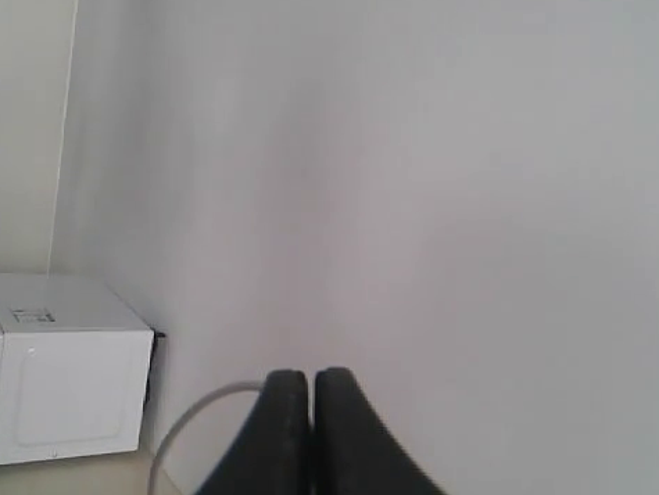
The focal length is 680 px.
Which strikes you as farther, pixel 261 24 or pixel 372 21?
pixel 261 24

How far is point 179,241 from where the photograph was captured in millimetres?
1334

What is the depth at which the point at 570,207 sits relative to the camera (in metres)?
0.620

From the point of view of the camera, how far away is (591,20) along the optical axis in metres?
0.613

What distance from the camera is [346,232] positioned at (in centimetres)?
89.0

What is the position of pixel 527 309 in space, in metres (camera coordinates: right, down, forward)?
(0.185, 0.058, 0.653)

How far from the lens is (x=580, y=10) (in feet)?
2.044

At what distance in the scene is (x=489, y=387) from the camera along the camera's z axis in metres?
0.686

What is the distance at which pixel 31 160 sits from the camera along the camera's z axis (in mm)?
2117

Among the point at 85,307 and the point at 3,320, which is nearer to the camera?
the point at 3,320

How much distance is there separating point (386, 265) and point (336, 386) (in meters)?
0.718

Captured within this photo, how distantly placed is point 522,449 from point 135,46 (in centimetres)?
133.5

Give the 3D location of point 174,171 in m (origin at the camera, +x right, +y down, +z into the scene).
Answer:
(-0.318, -0.156, 1.382)

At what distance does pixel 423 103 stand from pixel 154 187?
0.836m

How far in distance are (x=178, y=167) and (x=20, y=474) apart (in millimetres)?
639

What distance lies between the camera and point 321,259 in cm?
93.3

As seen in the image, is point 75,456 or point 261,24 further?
point 75,456

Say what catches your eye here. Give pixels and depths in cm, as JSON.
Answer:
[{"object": "white boxy appliance", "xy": [52, 368], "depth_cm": 123.9}]
